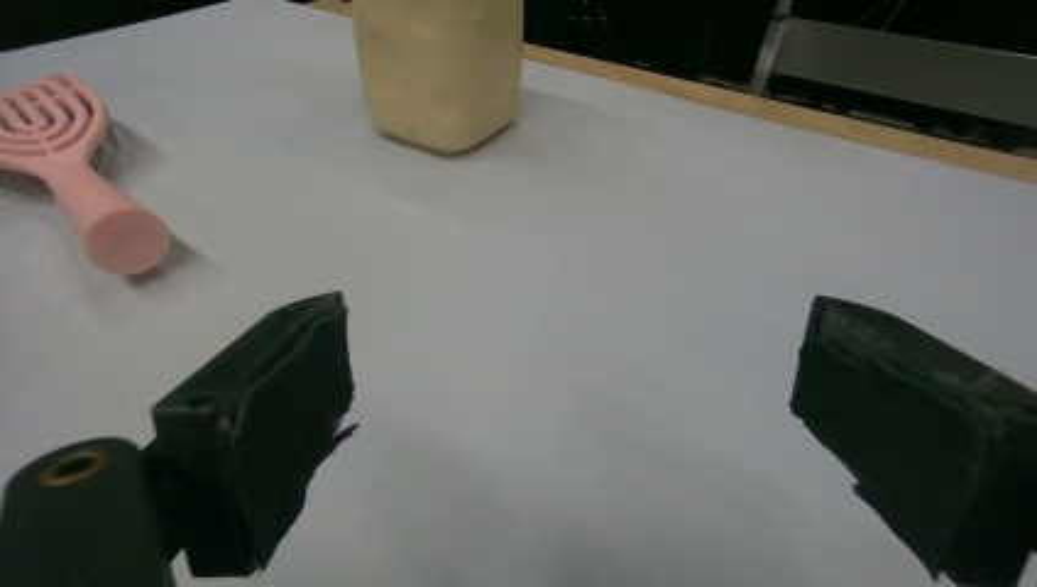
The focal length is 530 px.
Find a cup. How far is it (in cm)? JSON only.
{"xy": [439, 67], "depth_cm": 29.2}
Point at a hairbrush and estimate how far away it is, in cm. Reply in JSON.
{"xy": [74, 147], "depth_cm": 28.0}
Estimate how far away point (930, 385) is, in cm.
6.4
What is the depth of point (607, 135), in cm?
36.1
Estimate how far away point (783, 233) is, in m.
0.278
